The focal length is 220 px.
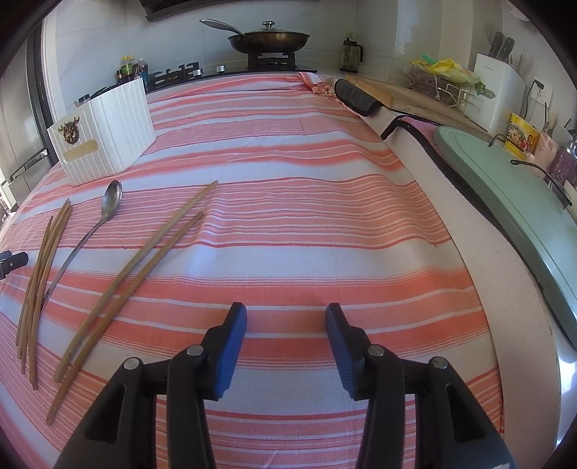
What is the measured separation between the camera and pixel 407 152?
0.639 feet

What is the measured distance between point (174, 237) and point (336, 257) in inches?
4.81

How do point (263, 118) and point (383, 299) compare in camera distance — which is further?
point (263, 118)

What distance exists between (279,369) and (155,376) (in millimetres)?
61

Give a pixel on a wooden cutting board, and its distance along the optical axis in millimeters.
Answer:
[408, 94], 281 millimeters

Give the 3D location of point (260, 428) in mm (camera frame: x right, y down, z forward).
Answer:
(-12, 86, 80)

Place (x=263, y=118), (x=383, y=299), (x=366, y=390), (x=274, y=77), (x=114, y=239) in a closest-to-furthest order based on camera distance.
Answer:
1. (x=366, y=390)
2. (x=383, y=299)
3. (x=114, y=239)
4. (x=263, y=118)
5. (x=274, y=77)

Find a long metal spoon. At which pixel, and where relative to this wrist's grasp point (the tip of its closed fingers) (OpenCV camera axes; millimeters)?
(94,231), offset (-197, -55, 35)

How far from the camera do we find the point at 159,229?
0.535ft

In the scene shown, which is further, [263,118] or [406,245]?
[263,118]

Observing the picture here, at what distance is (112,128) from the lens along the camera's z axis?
0.630 feet

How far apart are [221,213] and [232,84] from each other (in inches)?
21.11

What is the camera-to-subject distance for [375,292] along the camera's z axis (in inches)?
5.00

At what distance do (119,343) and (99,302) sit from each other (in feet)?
0.137

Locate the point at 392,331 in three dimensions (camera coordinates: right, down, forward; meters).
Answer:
(0.062, 0.047, 0.110)

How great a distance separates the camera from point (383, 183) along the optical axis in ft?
0.617

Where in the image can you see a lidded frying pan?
(269, 38)

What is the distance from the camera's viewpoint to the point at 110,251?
149 mm

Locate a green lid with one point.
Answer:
(523, 202)

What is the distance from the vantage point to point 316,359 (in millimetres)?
104

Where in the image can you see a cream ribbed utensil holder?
(108, 137)

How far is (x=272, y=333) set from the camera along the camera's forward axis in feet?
0.374
